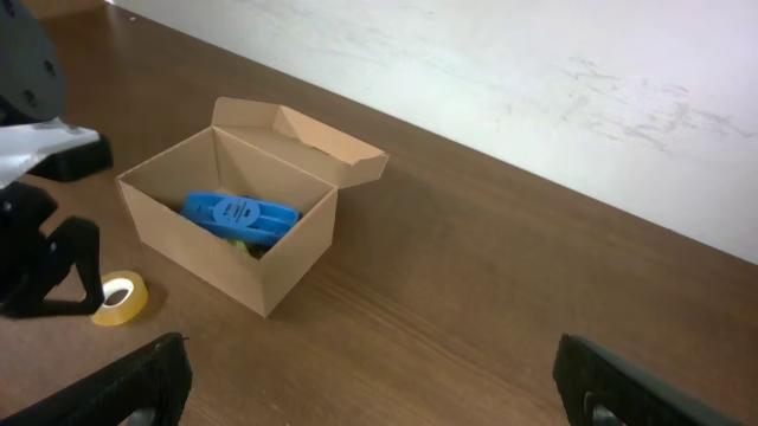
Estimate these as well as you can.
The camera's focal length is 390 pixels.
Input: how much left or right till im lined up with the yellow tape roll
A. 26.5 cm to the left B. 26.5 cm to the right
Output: A
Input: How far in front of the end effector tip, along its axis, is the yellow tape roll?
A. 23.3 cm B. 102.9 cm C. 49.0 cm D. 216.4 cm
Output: A
